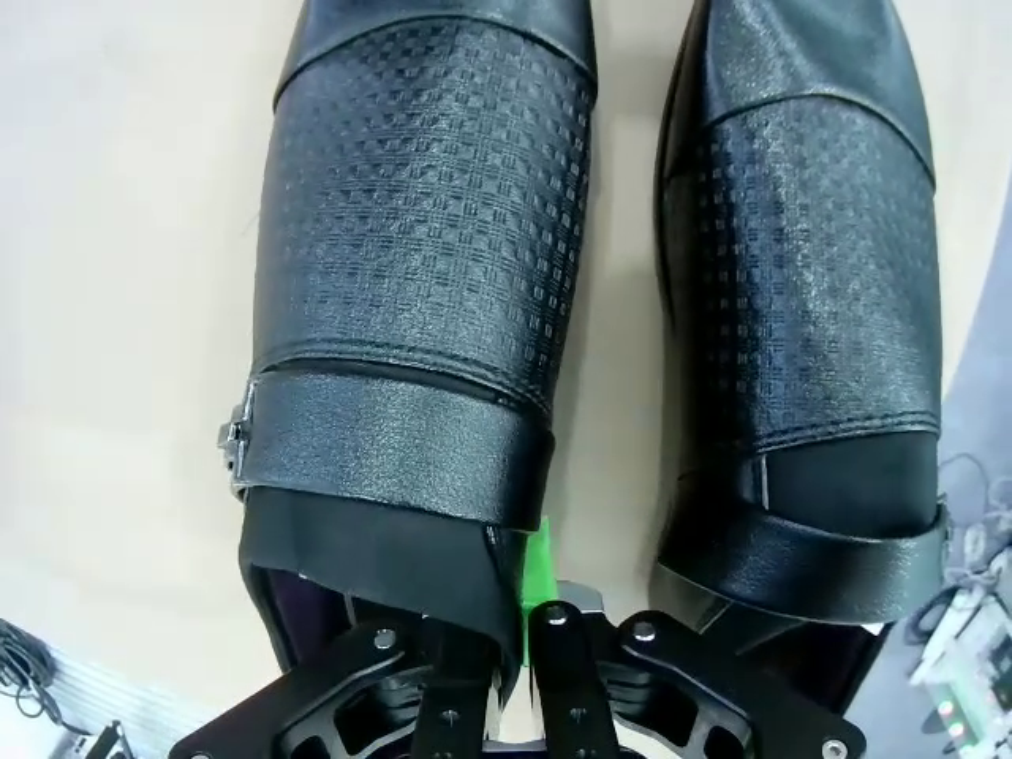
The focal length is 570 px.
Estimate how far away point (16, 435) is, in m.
0.212
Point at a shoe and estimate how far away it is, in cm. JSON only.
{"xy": [388, 435], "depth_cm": 9.8}
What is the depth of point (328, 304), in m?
0.104
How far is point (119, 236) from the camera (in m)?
0.169
